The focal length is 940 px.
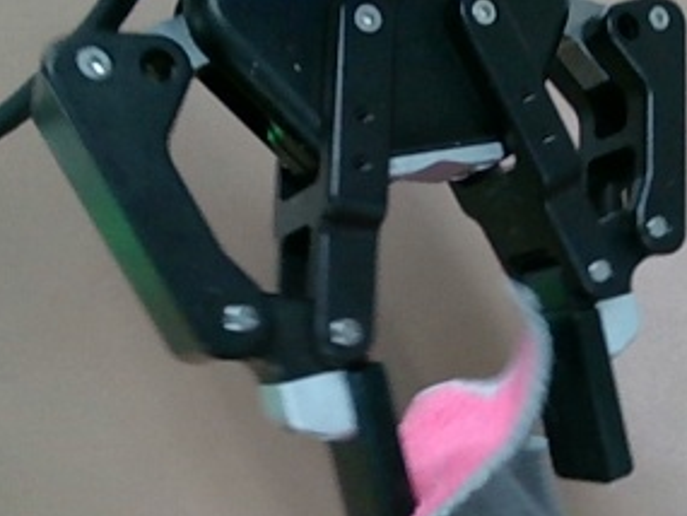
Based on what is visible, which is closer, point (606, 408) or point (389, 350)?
point (606, 408)

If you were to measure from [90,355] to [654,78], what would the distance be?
1.684 ft

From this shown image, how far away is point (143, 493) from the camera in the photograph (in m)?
0.61

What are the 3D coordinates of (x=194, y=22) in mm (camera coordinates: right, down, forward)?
(-29, -46, 191)

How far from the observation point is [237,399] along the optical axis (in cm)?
60.7

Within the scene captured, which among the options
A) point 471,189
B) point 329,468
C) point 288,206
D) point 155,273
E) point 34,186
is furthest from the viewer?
point 34,186

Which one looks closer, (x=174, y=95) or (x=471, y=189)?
(x=174, y=95)

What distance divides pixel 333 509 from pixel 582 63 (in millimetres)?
403

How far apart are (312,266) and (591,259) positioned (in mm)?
62

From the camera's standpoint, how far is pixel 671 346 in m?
0.53

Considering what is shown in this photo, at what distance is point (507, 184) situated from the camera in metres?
0.21

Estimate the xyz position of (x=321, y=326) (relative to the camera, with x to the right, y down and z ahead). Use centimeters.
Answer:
(-0.4, 1.3, 17.8)

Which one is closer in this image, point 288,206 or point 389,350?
point 288,206

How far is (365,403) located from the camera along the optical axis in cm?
18.0

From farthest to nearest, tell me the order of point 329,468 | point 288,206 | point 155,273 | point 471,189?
point 329,468, point 471,189, point 288,206, point 155,273

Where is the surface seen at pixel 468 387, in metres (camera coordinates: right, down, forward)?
(0.037, 0.038, 0.273)

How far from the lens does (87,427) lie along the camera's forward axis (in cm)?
63.3

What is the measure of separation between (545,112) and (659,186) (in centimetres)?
3.3

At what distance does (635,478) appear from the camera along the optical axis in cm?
51.5

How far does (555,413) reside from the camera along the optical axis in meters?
0.21

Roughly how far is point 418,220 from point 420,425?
351 mm

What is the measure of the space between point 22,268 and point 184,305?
0.55 metres

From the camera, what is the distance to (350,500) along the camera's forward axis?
0.22 m
